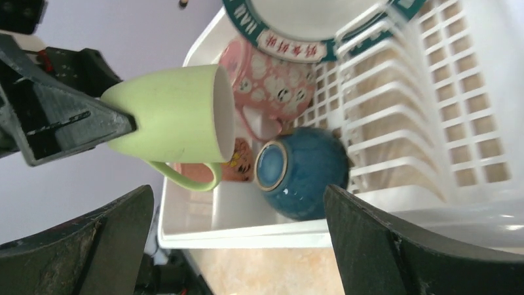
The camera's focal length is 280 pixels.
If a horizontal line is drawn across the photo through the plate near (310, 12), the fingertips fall below it.
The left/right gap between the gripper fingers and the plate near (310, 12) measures 8 cm to the right.
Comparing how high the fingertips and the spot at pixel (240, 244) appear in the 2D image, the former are higher.
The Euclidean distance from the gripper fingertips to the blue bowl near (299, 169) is 17 cm.
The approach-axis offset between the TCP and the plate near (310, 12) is 24 cm.
